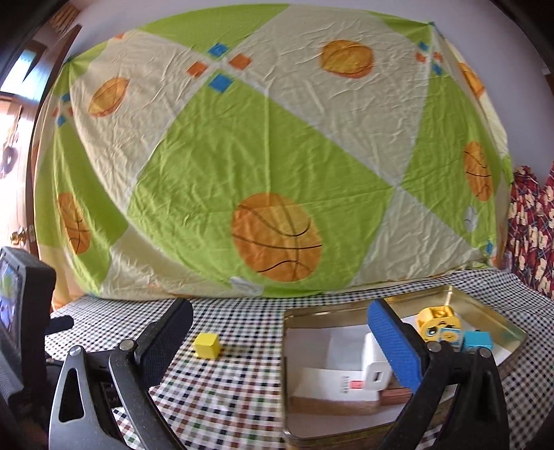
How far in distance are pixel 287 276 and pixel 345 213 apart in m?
0.152

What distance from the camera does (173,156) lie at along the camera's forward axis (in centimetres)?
33.3

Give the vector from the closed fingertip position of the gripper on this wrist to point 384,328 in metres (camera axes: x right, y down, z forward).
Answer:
(0.049, 0.006, -0.043)

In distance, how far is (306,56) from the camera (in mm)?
314

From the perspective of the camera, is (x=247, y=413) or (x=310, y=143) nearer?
(x=247, y=413)

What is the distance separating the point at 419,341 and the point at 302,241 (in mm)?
305

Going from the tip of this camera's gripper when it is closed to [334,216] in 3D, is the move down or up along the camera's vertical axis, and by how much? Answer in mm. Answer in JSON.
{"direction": "up", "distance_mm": 74}

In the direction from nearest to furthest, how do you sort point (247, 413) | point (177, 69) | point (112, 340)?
point (247, 413)
point (112, 340)
point (177, 69)

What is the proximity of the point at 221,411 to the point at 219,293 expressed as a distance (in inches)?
10.94

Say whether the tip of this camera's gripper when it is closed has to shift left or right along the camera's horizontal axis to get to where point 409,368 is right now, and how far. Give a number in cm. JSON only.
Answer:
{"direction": "right", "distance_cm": 4.9}

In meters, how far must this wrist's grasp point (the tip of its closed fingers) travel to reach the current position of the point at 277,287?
0.278

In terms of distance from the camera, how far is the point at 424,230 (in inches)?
14.66

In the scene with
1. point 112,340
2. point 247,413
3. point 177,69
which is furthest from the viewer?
point 177,69

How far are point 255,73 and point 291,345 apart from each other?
465 millimetres

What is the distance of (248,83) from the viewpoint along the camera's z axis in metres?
0.320

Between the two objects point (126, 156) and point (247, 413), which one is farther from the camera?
point (126, 156)

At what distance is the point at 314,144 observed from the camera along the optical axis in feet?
1.125

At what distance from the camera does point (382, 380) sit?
137 mm

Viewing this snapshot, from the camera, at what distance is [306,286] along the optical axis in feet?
1.284

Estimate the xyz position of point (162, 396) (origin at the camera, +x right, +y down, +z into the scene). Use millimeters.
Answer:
(-131, 177, 161)

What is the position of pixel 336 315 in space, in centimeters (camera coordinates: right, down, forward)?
(8.1, 11.0, 28.1)

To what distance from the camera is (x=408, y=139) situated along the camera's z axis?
13.55 inches

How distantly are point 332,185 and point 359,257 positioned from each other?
14.0 cm

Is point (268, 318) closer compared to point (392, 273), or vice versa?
point (268, 318)

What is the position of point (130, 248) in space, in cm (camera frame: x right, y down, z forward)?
(-32.4, 2.2, 38.2)

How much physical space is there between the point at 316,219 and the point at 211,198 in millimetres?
187

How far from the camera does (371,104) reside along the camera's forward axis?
333mm
